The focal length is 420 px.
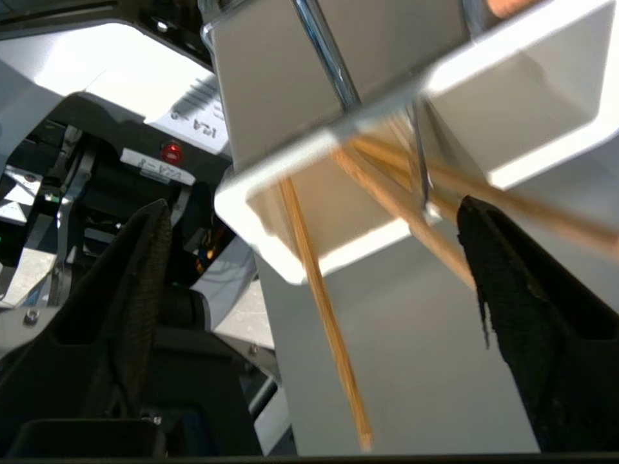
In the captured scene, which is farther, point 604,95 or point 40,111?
point 40,111

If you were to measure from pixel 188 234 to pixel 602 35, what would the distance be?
2.077 ft

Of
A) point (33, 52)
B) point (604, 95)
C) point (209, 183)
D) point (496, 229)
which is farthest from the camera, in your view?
point (209, 183)

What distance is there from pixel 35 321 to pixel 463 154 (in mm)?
337

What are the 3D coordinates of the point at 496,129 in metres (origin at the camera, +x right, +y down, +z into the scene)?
(0.086, -0.048, 0.200)

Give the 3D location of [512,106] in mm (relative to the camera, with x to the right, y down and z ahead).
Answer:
(94, -59, 202)

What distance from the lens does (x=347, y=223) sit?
0.695ft

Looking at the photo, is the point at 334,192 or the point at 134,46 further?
the point at 134,46

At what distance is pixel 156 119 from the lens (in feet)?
1.652

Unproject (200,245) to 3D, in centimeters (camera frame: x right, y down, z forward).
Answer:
(-19.0, 2.5, 72.1)

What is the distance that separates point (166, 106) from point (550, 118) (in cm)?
42.5

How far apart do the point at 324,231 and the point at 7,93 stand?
1.398ft

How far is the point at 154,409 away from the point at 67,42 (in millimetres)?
377

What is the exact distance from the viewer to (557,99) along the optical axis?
194 millimetres

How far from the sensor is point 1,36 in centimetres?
39.7

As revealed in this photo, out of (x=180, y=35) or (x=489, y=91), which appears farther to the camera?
(x=180, y=35)

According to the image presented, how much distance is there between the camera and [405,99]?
154mm

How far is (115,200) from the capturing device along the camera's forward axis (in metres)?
0.606

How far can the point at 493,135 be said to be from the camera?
200mm

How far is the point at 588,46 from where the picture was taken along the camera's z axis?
0.167 meters

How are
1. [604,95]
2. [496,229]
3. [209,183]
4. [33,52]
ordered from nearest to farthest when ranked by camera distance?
[496,229] < [604,95] < [33,52] < [209,183]

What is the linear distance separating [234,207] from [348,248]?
66 mm

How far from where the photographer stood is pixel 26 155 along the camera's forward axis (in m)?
0.516
